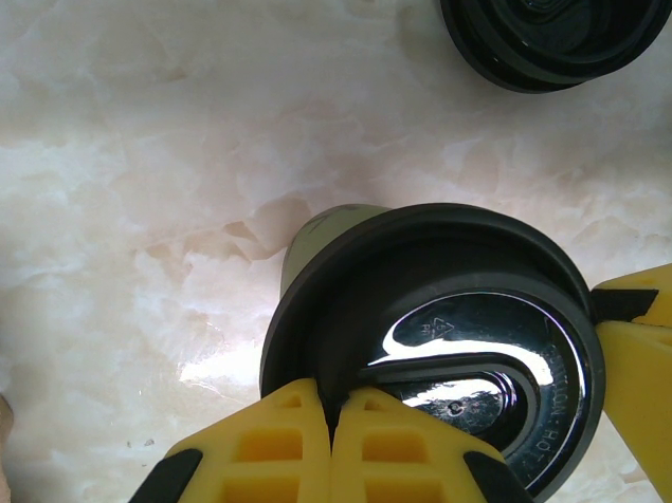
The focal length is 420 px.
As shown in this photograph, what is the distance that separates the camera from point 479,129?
0.202m

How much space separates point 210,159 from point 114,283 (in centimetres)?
7.2

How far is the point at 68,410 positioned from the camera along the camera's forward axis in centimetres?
19.8

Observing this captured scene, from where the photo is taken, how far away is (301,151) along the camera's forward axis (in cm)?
18.9

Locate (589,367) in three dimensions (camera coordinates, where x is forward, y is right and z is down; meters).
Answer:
(0.096, 0.058, 0.027)

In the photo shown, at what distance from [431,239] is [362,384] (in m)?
0.036

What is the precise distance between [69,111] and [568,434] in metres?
0.205

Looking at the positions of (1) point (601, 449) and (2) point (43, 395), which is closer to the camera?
(2) point (43, 395)

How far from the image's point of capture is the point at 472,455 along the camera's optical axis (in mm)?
63

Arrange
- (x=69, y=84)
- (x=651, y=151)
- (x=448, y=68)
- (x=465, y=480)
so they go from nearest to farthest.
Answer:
(x=465, y=480)
(x=69, y=84)
(x=448, y=68)
(x=651, y=151)

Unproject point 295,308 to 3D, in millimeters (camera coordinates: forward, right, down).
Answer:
(94, -9, 13)

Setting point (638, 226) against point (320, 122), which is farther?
point (638, 226)

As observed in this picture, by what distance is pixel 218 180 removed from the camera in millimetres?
185

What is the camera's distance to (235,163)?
0.184 m

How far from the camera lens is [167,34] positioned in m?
0.167

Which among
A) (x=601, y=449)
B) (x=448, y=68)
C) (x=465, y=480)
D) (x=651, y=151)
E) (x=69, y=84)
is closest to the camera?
(x=465, y=480)

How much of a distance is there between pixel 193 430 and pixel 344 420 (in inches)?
6.72

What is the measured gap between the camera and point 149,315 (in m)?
0.194

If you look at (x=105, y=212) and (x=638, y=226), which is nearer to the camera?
(x=105, y=212)

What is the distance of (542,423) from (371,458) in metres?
0.052

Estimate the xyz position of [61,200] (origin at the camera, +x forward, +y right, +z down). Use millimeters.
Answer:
(174, -117, -22)

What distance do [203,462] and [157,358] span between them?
15.6 cm

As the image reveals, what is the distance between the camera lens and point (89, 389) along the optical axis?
0.197 metres
